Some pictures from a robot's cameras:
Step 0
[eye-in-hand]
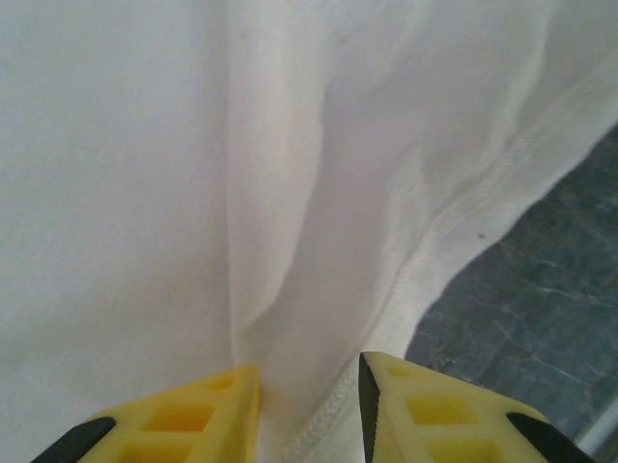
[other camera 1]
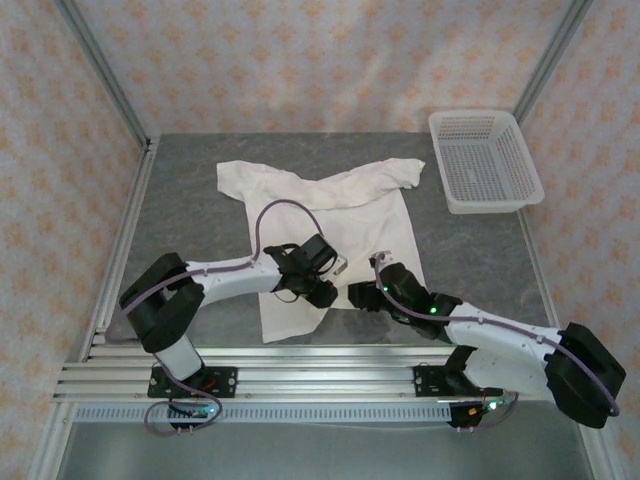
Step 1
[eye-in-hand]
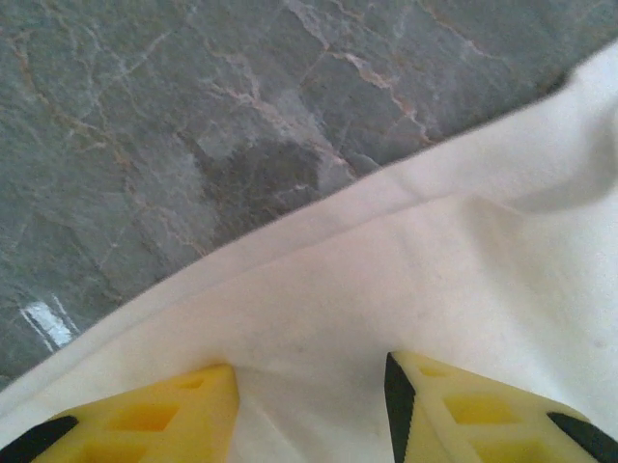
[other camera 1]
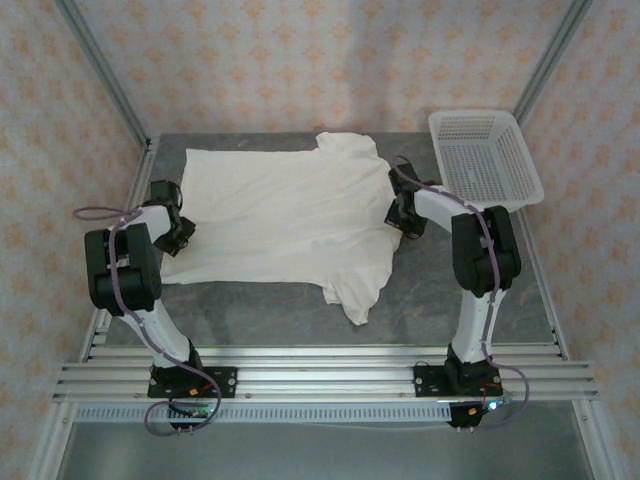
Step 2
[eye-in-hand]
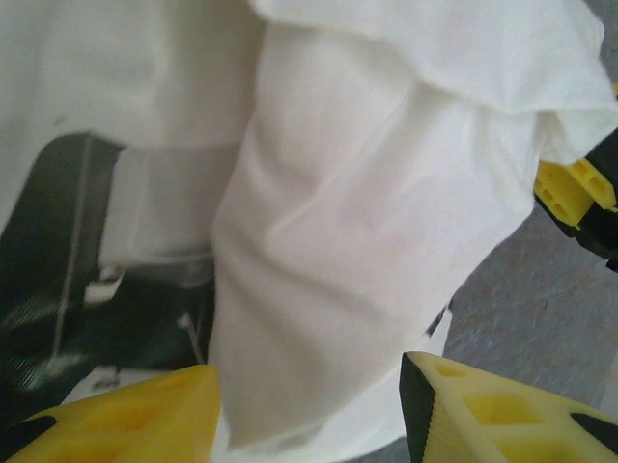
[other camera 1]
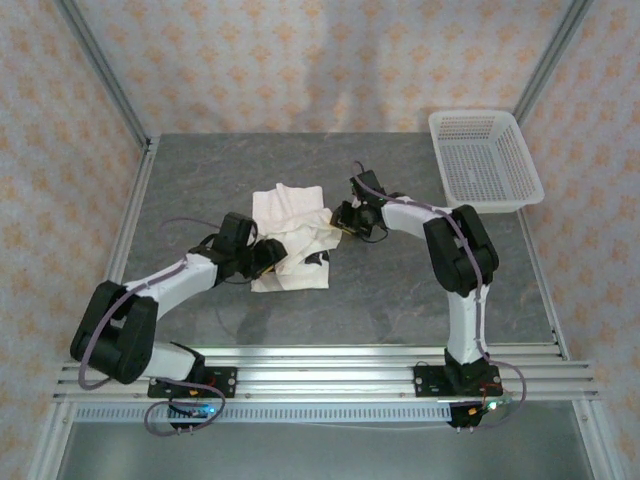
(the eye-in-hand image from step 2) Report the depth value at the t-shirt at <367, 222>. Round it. About 11cm.
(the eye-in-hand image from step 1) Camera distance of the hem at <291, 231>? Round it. Around 9cm.
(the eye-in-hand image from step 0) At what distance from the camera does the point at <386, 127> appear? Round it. Around 12cm.
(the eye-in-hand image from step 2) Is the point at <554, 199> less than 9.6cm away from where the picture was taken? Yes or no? No.
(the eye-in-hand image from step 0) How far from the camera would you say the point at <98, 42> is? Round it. Somewhere near 10cm.
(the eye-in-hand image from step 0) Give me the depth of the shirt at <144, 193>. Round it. About 10cm.
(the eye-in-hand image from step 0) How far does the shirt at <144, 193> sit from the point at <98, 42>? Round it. Somewhere around 4cm.
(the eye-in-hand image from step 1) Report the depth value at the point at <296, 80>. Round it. That's 9cm.
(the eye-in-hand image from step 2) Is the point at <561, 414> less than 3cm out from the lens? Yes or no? No.
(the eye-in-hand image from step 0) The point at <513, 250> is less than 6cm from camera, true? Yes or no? No.
